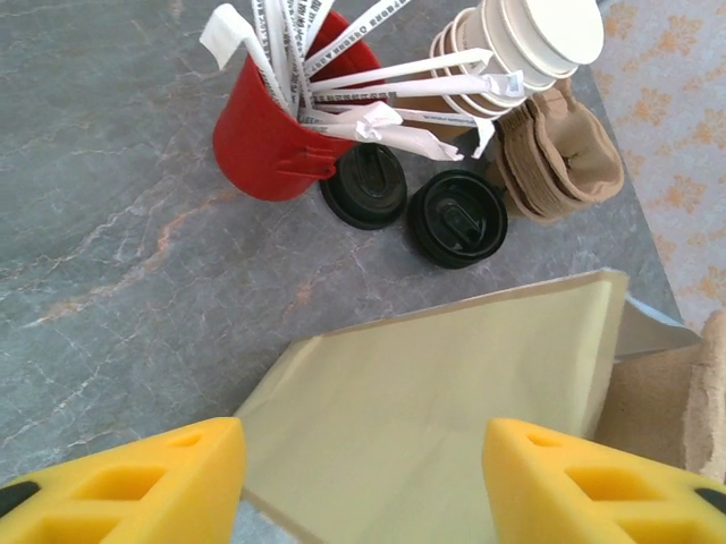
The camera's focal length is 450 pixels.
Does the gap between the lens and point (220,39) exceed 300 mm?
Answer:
no
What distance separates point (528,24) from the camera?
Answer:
296 mm
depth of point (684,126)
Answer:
641 mm
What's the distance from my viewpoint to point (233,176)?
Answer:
349 mm
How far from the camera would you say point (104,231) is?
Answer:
307 mm
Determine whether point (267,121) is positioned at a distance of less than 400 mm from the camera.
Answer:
yes
